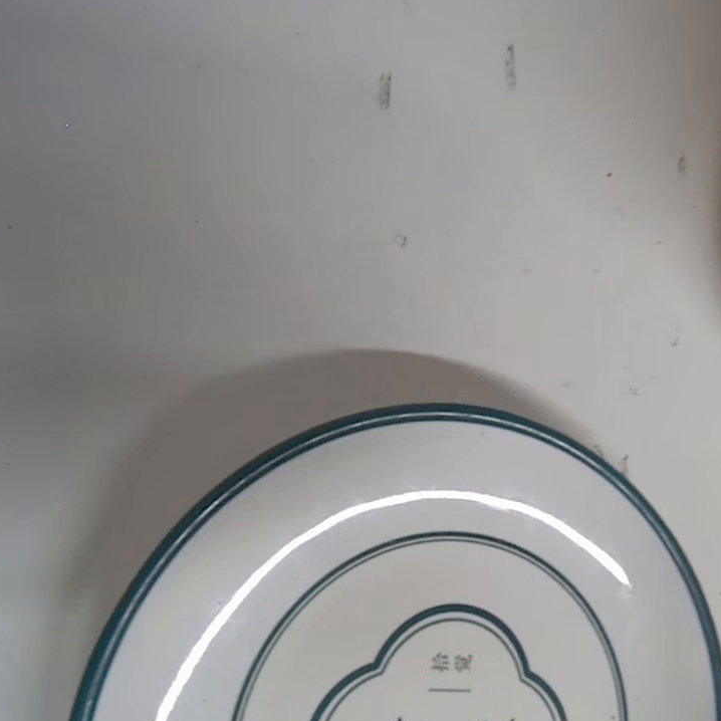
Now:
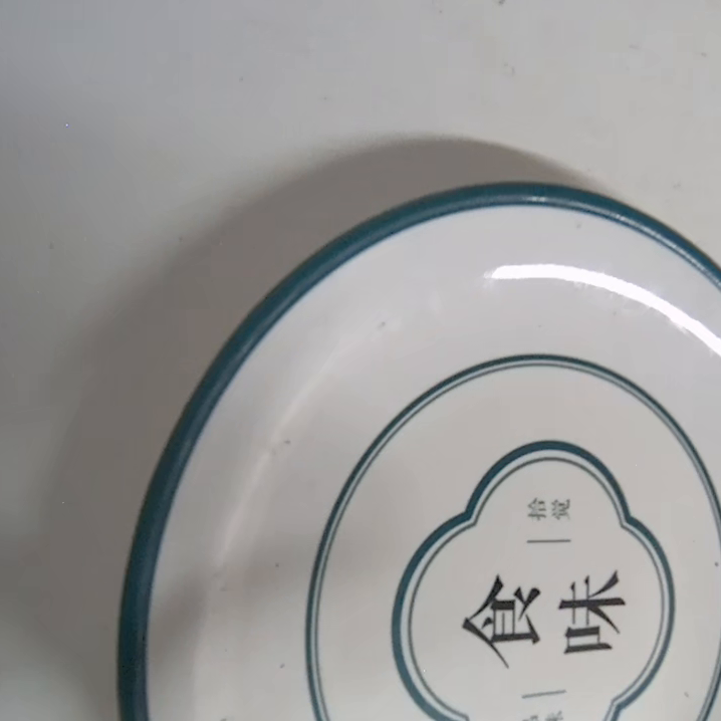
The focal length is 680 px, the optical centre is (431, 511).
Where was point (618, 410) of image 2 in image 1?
[523, 579]
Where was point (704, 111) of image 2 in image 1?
[610, 323]
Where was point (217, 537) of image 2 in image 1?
[155, 679]
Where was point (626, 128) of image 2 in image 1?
[535, 340]
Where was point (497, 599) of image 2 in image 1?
out of view
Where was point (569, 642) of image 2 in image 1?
out of view
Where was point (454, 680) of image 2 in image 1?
out of view
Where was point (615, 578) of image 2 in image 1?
out of view
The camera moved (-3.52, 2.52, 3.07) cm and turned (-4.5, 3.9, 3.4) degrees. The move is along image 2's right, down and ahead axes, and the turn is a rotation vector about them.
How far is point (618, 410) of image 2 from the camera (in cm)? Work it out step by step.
Match in image 1: (523, 579)
Lens distortion: small
With the camera's turn undone = (523, 579) rotated by (4.5, -3.9, -3.4) degrees = (478, 521)
Parallax in x = 478 − 618 = -140 px
Pixels from centre = 478 − 431 = 47 px
Depth = (focal length × move right − pixels from centre × move ahead) / parallax = (680 × (-3.52) − 47 × 3.07) / (-140) = (-2393.6 − 144.29) / (-140) = -2537.89 / (-140) = 18.1 cm
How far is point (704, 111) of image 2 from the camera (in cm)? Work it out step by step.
Match in image 1: (610, 323)
Lens distortion: small, but non-square pixels can throw off triangulation
Estimated depth ≈ 18.3 cm
